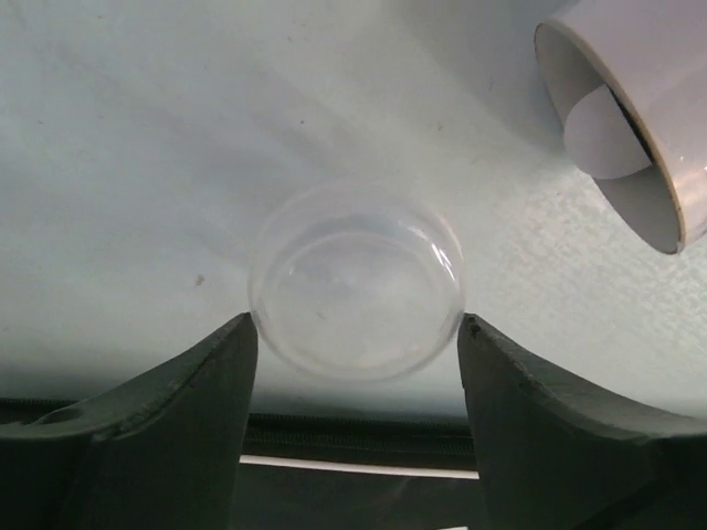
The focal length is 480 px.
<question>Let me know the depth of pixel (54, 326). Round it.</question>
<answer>Around 7 inches.</answer>
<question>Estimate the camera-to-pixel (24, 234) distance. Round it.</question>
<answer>Around 7 inches.</answer>
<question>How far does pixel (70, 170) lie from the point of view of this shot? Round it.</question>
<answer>Around 6 inches.</answer>
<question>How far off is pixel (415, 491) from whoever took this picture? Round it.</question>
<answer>Around 8 inches.</answer>
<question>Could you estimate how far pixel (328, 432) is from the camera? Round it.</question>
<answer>Around 7 inches.</answer>
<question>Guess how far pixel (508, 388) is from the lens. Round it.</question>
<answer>Around 4 inches.</answer>
